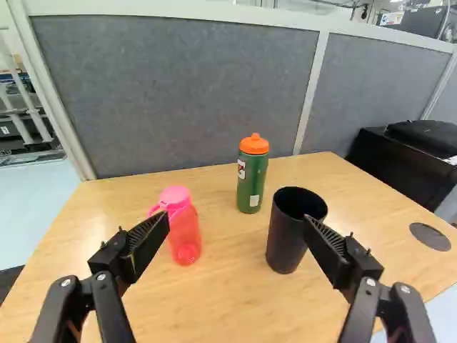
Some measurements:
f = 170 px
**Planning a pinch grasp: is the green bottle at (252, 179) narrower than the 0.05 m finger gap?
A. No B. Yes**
A

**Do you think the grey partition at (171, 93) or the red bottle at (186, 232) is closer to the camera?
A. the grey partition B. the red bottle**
B

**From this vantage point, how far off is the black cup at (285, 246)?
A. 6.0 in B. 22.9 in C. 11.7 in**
C

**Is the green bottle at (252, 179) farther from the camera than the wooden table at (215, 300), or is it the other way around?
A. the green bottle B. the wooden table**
A

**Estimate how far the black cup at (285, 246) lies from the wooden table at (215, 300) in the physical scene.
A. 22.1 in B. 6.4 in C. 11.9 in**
B

